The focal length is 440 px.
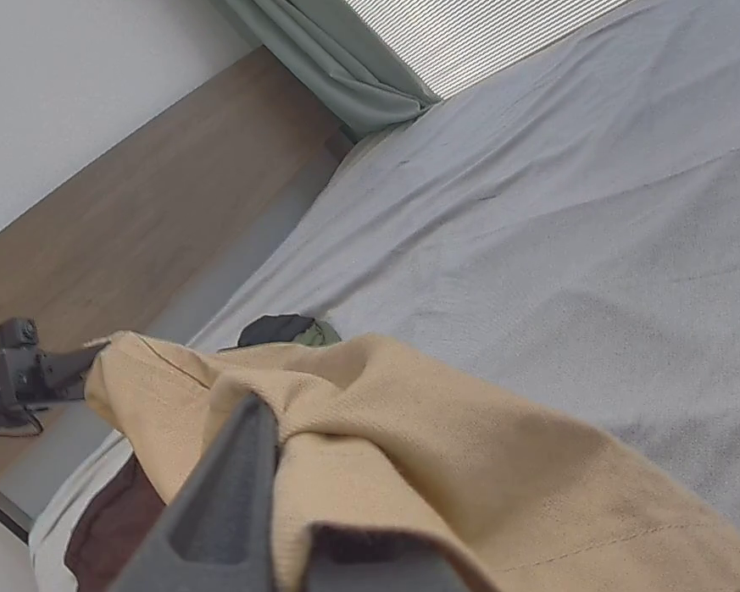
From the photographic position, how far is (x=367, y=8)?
1.14 meters

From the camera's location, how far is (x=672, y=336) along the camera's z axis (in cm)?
31.8

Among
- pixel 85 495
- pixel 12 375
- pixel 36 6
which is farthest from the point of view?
pixel 36 6

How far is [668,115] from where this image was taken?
0.48 meters

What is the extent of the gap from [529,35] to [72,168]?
4.153 ft

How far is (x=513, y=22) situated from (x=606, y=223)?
0.88 metres

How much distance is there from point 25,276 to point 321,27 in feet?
3.43

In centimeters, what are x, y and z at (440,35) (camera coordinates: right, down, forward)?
(23.2, -73.4, 113.0)

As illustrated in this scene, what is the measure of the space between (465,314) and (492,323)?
42 millimetres

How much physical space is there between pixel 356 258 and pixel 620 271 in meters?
0.47

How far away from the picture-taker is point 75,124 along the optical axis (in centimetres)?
89.6

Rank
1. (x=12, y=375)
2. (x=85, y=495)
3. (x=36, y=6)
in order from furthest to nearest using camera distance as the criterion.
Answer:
(x=36, y=6) → (x=85, y=495) → (x=12, y=375)

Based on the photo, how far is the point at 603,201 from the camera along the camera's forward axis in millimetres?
472

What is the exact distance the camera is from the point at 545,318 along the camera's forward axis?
425 mm

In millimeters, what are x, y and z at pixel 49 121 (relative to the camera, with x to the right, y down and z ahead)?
(-800, -397, 850)

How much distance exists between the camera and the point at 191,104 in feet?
3.54

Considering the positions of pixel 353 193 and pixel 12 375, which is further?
pixel 353 193

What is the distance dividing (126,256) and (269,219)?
1.402 feet

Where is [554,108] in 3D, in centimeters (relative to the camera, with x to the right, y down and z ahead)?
(33.1, -30.1, 69.8)

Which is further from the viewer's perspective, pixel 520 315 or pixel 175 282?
pixel 175 282

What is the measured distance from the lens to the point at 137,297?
955 mm

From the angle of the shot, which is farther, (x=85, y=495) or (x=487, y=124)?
(x=487, y=124)

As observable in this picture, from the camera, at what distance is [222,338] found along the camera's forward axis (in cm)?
87.4
